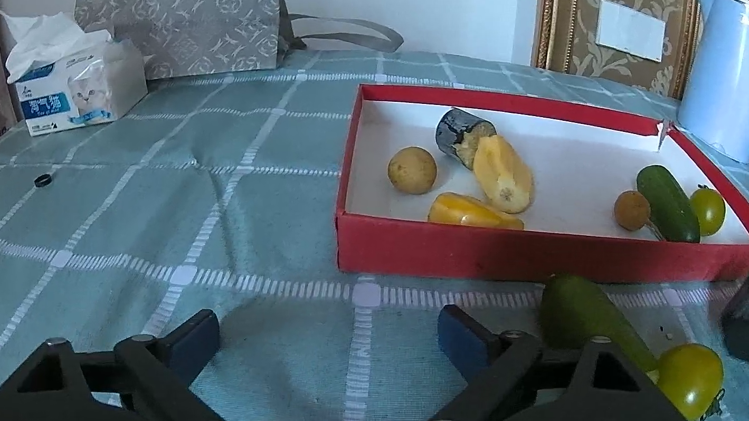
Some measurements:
Input: Looking at the round brown fruit located at (413, 169), how wide is it?
(1) 1.2 inches
(2) 4.8 inches
(3) 3.0 inches
(4) 1.9 inches
Output: (1) 1.2 inches
Input: Report the depth value at the red box located at (492, 255).
(1) 6.6 inches
(2) 4.4 inches
(3) 1.9 inches
(4) 2.9 inches
Output: (1) 6.6 inches
Input: Which one is less deep in the scene, the tissue box located at (75, 86) or the smaller brown fruit located at (632, 210)?
(1) the tissue box
(2) the smaller brown fruit
Output: (2) the smaller brown fruit
Input: How far is the checked green cloth located at (175, 213) located from the tissue box located at (75, 86)?
(1) 9.3 inches
(2) 5.5 inches
(3) 1.9 inches
(4) 3.3 inches
Output: (1) 9.3 inches
